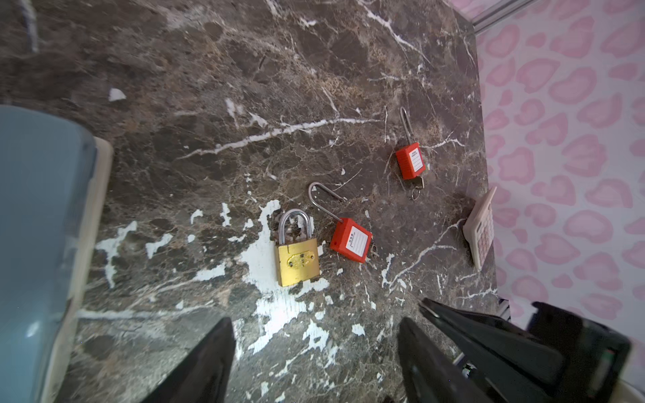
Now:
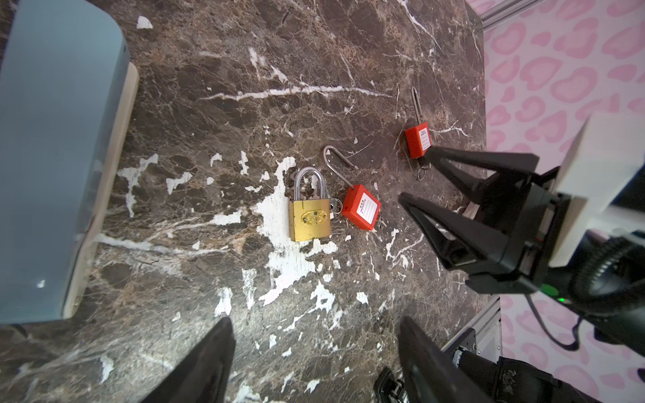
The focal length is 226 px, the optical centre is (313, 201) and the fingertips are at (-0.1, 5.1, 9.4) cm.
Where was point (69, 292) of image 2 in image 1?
[47, 376]
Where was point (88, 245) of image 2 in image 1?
[68, 323]
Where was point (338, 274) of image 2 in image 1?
[330, 310]
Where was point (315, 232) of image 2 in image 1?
[303, 274]
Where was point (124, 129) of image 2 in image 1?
[101, 202]
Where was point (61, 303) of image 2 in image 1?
[38, 390]
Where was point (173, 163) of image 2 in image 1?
[152, 227]
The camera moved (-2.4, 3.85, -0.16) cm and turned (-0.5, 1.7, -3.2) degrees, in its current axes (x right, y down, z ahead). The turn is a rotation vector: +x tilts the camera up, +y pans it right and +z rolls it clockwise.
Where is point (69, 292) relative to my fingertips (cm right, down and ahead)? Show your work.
Match in image 1: (47, 376)
Lens distortion: small
Without the rotation = (47, 376) rotated by (0.5, -1.7, 3.2) degrees = (23, 364)
Parallax in y = 364 - 292 = 72 px
Pixels from centre = 364 - 201 = 163 px
Depth = (focal length * move down - pixels from centre * move ahead) / parallax = (226 * 3.85 - 163 * (-0.16)) / 72 = (870.1 - (-26.08)) / 72 = 896.18 / 72 = 12.4 cm
Right of the camera ≈ -13.4 cm
Down from the camera ≈ 4.7 cm
From the fingertips = (right, down, depth) - fingertips = (-13.4, 4.7, 12.4) - (-0.1, 5.1, 9.4) = (-13.3, -0.4, 3.0) cm
Would closing now pinch that exact spot? no
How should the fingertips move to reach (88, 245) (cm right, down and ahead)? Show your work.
Match in image 1: (68, 323)
Lens distortion: small
Without the rotation = (68, 323) rotated by (0.5, -1.7, 3.2) degrees = (47, 310)
Parallax in y = 310 - 245 = 65 px
Pixels from centre = 310 - 201 = 109 px
Depth = (focal length * move down - pixels from centre * move ahead) / parallax = (226 * 3.85 - 109 * (-0.16)) / 65 = (870.1 - (-17.44)) / 65 = 887.54 / 65 = 13.7 cm
Right of the camera ≈ -13.7 cm
Down from the camera ≈ 2.5 cm
From the fingertips = (right, down, depth) - fingertips = (-13.7, 2.5, 13.7) - (-0.1, 5.1, 9.4) = (-13.6, -2.6, 4.3) cm
Would closing now pinch that exact spot? no
